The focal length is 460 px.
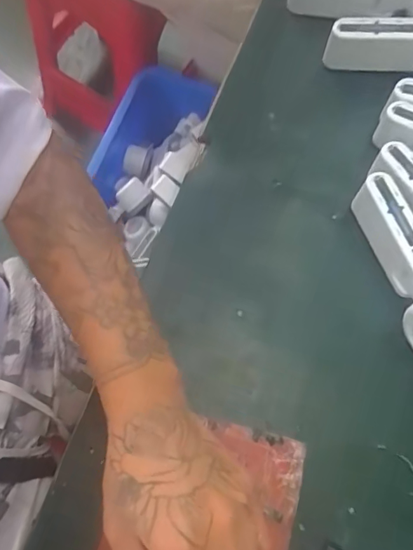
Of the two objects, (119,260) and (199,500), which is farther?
(119,260)

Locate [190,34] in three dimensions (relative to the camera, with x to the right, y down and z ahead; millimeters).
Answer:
(-37, -449, 946)

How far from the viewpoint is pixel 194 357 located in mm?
389

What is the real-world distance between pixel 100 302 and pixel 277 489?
185mm

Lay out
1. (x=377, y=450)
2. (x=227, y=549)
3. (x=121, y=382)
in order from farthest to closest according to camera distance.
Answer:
(x=377, y=450) > (x=121, y=382) > (x=227, y=549)

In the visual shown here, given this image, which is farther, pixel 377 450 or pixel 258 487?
pixel 377 450

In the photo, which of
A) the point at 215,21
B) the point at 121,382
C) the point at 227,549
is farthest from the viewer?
the point at 215,21

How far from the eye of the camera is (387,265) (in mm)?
417

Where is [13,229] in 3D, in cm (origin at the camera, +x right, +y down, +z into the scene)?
(-14.8, -3.3, 34.3)

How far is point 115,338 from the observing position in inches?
11.75

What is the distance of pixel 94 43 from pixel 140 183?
0.695 m

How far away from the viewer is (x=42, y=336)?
1.719 feet

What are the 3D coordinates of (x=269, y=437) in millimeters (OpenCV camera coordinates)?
(46, 121, 331)

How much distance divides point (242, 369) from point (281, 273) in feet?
0.307

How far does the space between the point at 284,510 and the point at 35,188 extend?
0.965 feet

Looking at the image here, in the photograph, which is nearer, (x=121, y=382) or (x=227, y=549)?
(x=227, y=549)

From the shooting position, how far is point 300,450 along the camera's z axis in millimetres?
326

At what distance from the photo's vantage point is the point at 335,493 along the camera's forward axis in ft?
1.191

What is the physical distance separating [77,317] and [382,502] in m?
0.284

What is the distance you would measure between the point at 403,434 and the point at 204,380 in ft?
0.553

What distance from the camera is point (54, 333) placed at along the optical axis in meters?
0.531

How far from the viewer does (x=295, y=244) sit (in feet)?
1.373

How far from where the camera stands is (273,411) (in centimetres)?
38.6
